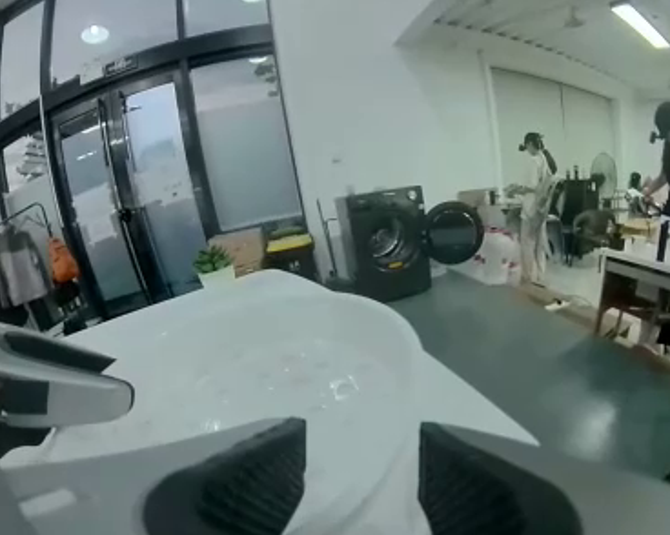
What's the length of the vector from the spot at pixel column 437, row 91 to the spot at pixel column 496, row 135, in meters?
0.904 meters
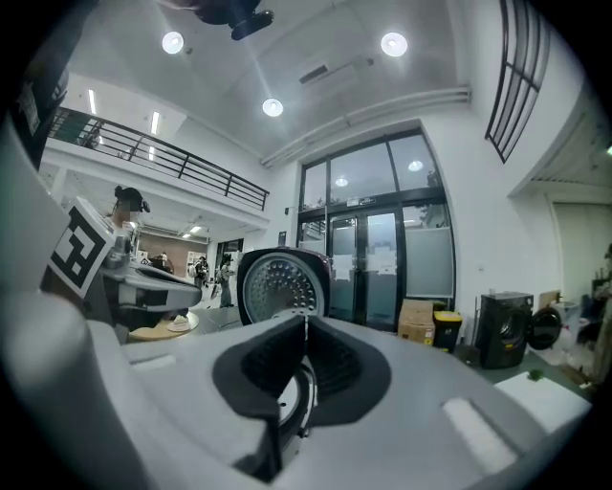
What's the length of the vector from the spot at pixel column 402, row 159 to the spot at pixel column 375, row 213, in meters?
1.446 meters
